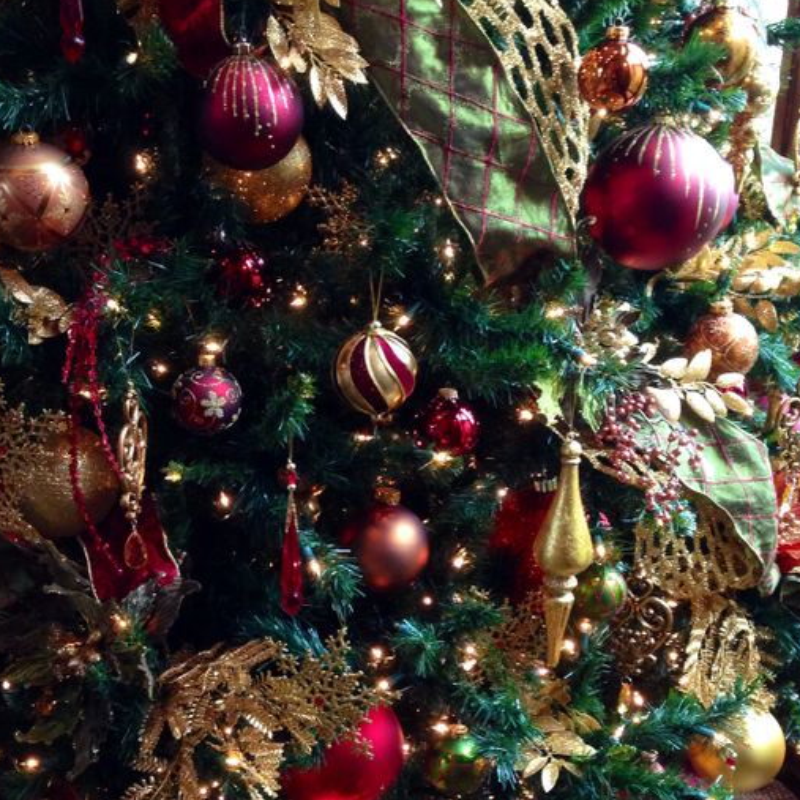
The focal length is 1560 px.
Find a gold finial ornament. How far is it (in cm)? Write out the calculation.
Position in the image: (564, 548)
Endpoints: (553, 668), (573, 436)
Span in pixels = √((573 − 553)² + (668 − 436)²) = 233 px
Actual span ≈ 16.2 cm
Depth = focal length × actual span / span in pixels = 1560 × 16.2 / 233 = 108.5 cm
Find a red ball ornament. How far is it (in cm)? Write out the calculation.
Position in the image: (658, 196)
Endpoints: (590, 231), (728, 163)
Span in pixels = √((728 − 590)² + (231 − 163)²) = 154 px
Actual span ≈ 10.4 cm
Depth = focal length × actual span / span in pixels = 1560 × 10.4 / 154 = 105.4 cm
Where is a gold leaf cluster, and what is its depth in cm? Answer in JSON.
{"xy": [234, 740], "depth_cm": 101.9}
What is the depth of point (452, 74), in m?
1.00
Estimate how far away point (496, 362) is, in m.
1.08
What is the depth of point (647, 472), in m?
1.13
